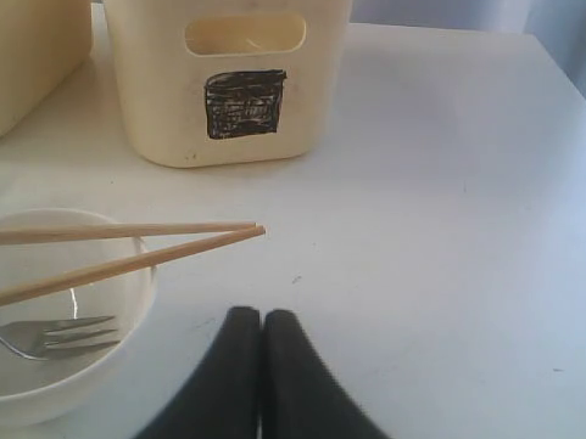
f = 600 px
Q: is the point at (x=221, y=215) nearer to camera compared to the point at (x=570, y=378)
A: nope
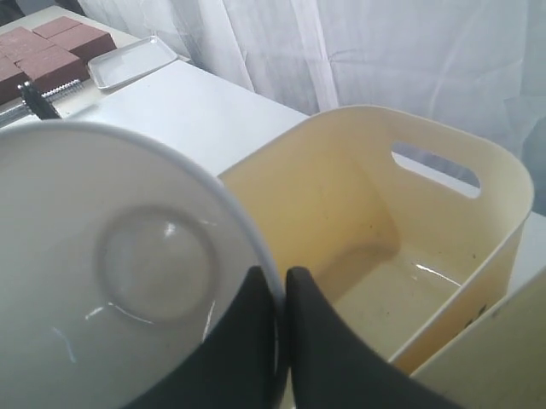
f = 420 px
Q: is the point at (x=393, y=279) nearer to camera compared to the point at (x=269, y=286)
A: nope
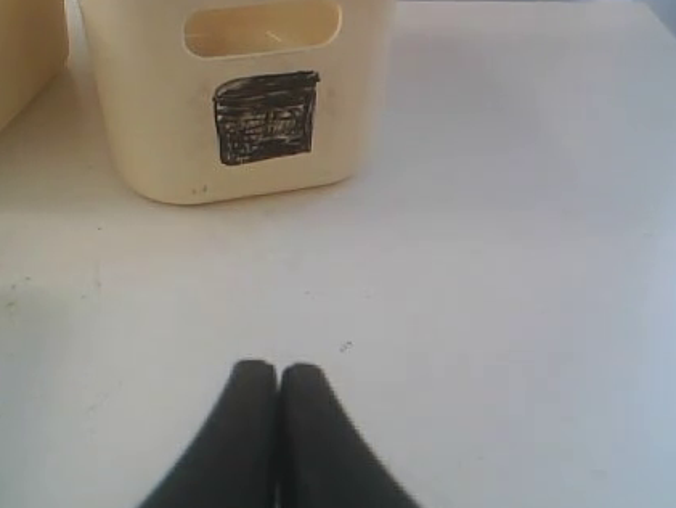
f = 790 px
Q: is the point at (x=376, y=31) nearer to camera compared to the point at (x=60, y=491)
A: nope
